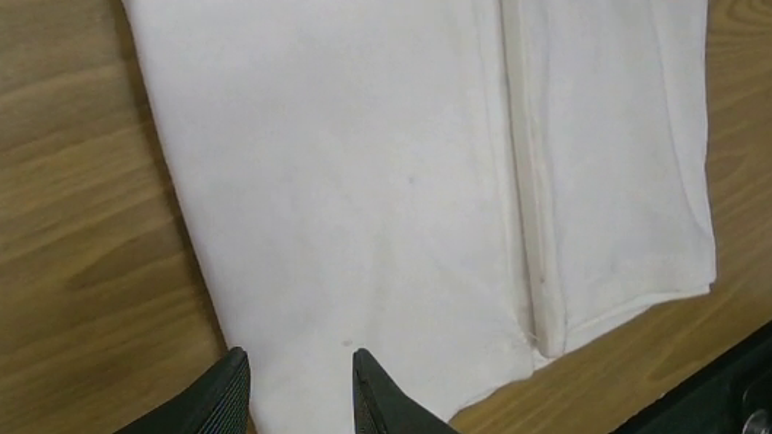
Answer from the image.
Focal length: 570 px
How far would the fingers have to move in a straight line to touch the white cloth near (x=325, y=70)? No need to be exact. My estimate: 4 inches.
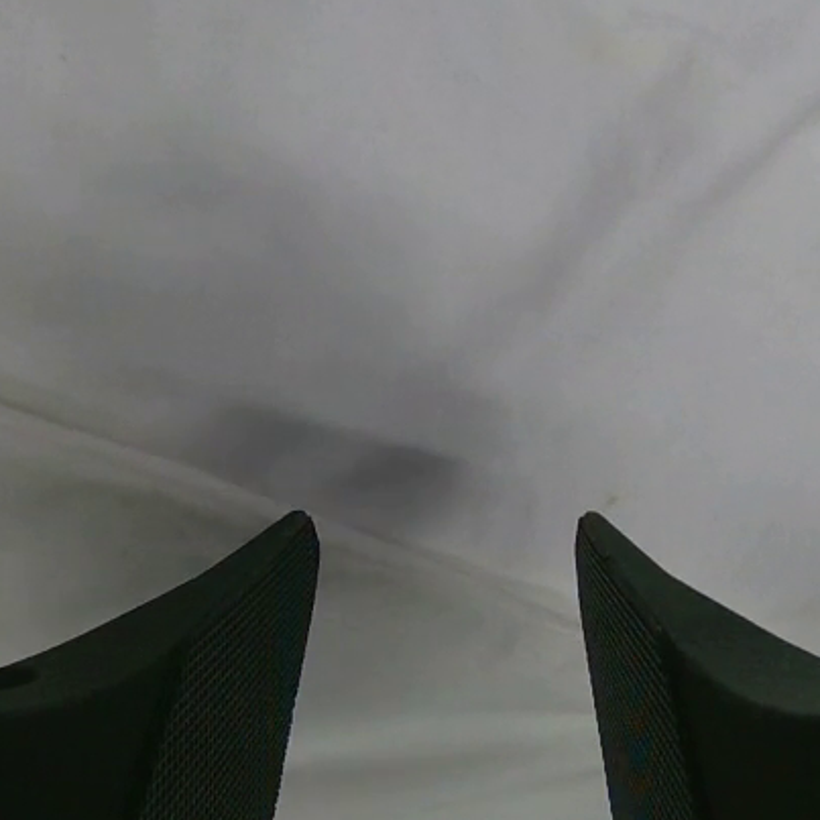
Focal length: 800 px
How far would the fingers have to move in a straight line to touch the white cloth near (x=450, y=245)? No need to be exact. My estimate: 2 inches.
